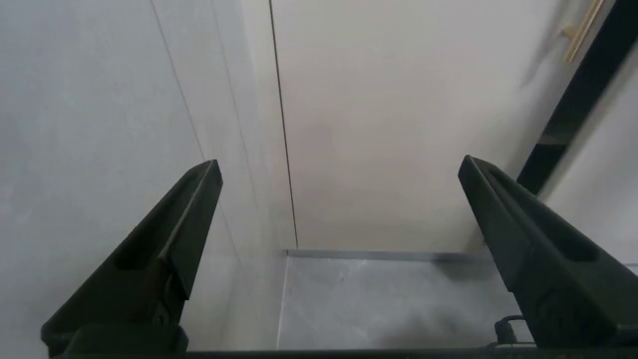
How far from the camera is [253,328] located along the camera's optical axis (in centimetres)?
55.1

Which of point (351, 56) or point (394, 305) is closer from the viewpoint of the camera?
point (351, 56)

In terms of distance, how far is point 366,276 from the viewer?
0.83 metres

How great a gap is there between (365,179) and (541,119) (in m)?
0.31

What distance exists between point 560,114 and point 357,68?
0.34 meters

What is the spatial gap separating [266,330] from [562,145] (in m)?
0.64

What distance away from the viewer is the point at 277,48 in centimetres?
46.9

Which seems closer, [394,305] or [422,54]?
[422,54]

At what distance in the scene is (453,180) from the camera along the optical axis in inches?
24.81

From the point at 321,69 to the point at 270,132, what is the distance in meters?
0.14

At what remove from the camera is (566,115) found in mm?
524

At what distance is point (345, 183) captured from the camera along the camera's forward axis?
0.65 m

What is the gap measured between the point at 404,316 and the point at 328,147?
460 millimetres

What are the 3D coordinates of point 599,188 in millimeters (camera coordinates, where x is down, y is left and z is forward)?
(10, -553, 633)

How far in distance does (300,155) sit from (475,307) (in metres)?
0.57

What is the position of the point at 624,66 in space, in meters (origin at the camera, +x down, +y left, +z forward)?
(-0.169, -0.442, 0.466)

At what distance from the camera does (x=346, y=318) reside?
0.77 metres

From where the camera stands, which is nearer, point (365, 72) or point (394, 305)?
point (365, 72)

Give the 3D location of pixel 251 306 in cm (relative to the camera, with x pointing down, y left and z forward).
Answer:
(20.6, 11.1, 54.4)

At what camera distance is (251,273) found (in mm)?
541

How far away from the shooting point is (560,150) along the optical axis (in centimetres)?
57.5
